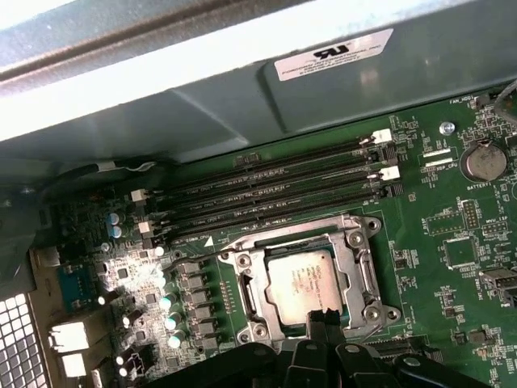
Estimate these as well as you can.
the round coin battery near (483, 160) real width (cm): 2.3
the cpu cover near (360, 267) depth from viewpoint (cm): 18.8
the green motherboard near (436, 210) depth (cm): 18.5
